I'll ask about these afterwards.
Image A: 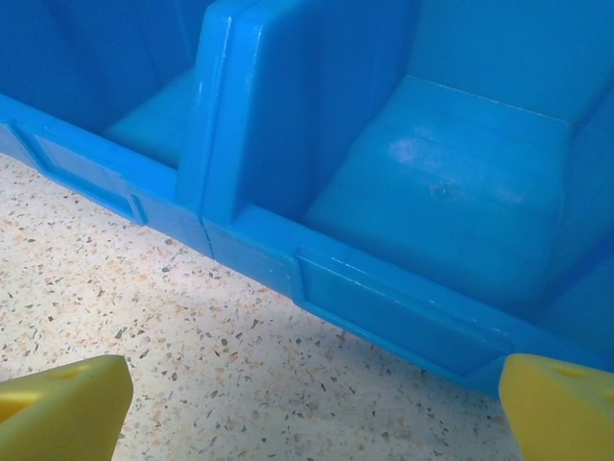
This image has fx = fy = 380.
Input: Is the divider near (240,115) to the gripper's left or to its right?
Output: left
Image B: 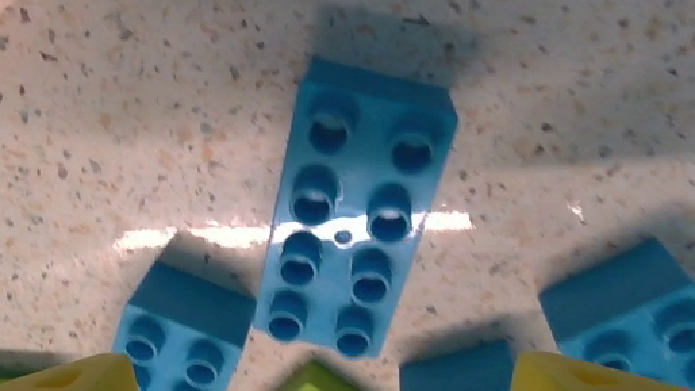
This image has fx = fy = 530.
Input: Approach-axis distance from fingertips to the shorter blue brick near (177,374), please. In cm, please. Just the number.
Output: 3.4
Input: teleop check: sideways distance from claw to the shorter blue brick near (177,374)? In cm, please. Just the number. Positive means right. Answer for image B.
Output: -3.7
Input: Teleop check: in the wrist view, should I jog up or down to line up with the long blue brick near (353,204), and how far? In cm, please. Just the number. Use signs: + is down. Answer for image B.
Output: -1.8
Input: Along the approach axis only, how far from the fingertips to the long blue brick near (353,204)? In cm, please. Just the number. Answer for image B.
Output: 3.1
